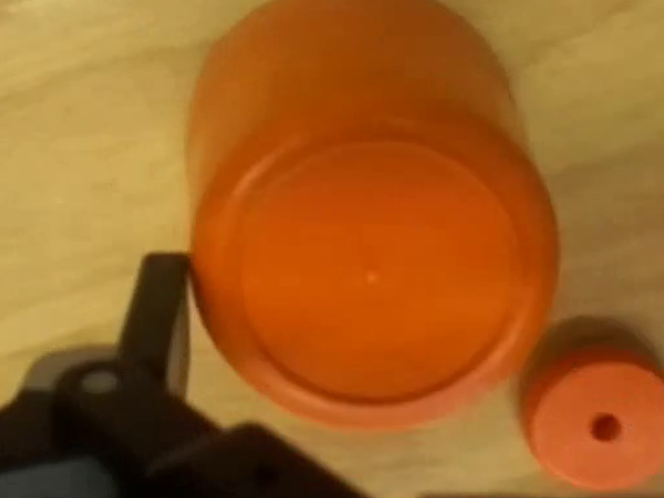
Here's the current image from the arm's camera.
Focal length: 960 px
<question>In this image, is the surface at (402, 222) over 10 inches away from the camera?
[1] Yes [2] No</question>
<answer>[2] No</answer>
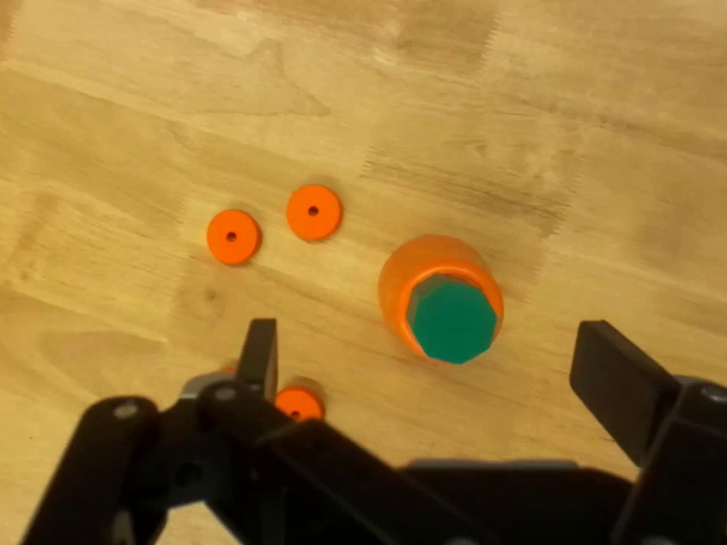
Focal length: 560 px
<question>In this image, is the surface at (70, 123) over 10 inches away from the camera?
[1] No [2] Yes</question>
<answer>[2] Yes</answer>
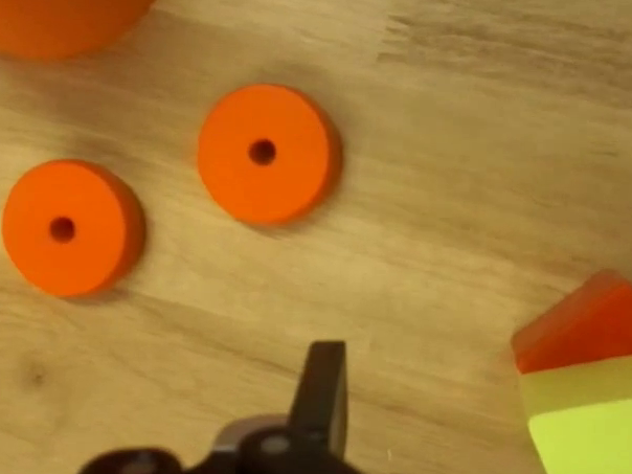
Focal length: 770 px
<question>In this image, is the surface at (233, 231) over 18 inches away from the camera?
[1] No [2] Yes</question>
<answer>[1] No</answer>
